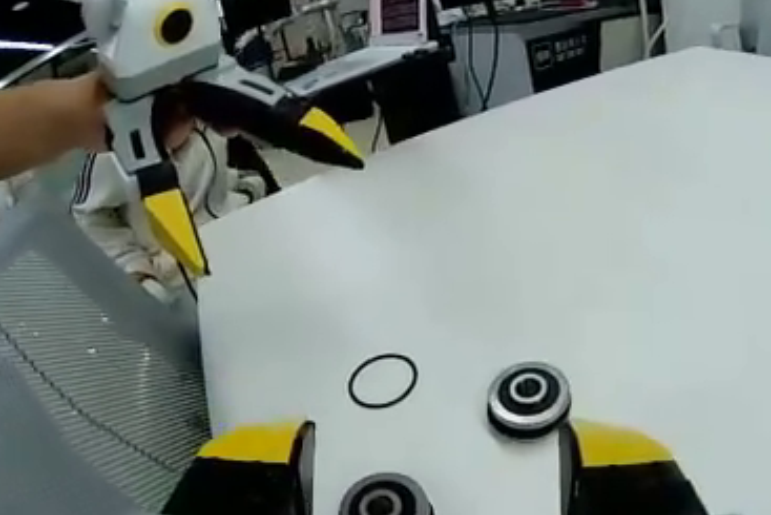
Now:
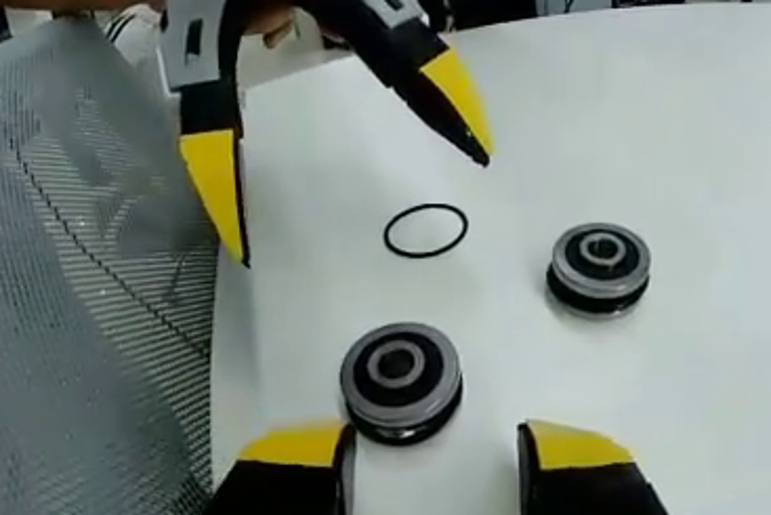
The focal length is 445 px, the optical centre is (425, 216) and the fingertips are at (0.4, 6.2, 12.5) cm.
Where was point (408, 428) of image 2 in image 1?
out of view
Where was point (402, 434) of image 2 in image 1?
out of view
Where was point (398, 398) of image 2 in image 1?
out of view
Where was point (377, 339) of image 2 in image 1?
[362, 488]
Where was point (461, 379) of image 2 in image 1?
[431, 511]
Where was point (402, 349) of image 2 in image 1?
[383, 496]
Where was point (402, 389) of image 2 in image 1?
out of view
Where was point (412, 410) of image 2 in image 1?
out of view
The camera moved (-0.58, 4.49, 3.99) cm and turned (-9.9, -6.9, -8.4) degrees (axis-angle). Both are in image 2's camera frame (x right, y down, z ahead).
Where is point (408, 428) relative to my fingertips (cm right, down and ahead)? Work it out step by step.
Match in image 1: out of view, so can't triangulate
Depth by eye ≈ 13.1 cm
Right of the camera ≈ -0.5 cm
Down from the camera ≈ 6.8 cm
From the fingertips = (right, down, depth) - fingertips = (-0.5, 6.8, 13.1) - (0.4, 6.2, 12.5) = (-0.9, 0.6, 0.6) cm
Between the fingers? maybe
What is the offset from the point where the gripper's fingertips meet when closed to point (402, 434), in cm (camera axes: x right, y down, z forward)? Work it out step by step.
Match in image 1: out of view, so can't triangulate
Depth by eye ≈ 13.2 cm
Right of the camera ≈ -0.7 cm
Down from the camera ≈ 7.1 cm
From the fingertips = (right, down, depth) - fingertips = (-0.7, 7.1, 13.2) - (0.4, 6.2, 12.5) = (-1.1, 0.9, 0.7) cm
Between the fingers? maybe
